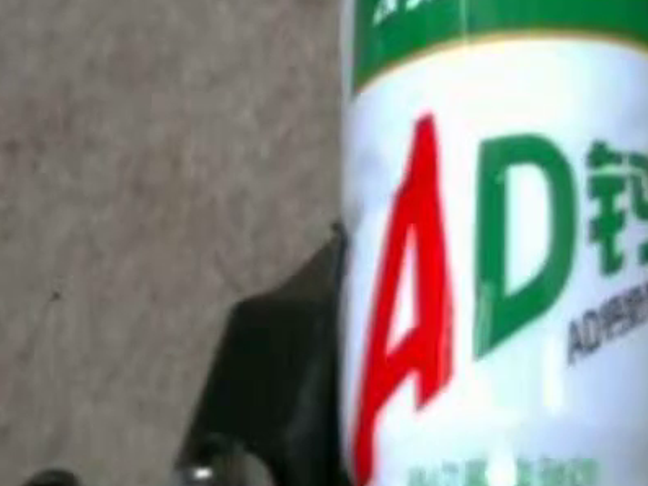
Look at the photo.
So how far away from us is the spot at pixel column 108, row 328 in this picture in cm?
16
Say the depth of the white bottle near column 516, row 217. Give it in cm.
9
